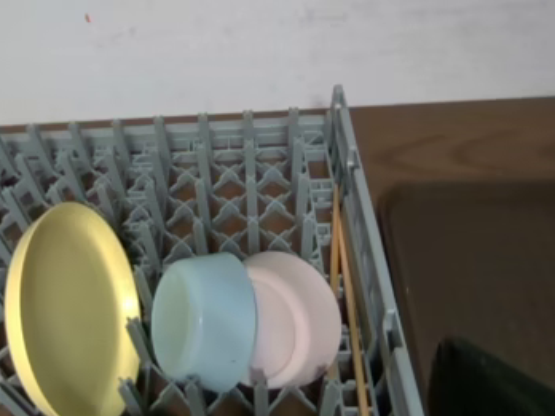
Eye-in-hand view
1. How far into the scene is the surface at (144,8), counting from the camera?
24.1 inches.
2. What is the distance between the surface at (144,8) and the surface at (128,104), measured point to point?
6.0 inches.
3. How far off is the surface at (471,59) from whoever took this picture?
27.8 inches.
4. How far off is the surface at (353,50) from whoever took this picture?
26.8 inches.
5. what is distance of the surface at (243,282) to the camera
16.6 inches.
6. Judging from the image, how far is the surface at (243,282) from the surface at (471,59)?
18.5 inches.
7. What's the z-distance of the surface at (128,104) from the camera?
28.2 inches.
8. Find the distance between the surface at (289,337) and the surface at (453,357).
13.0 inches.
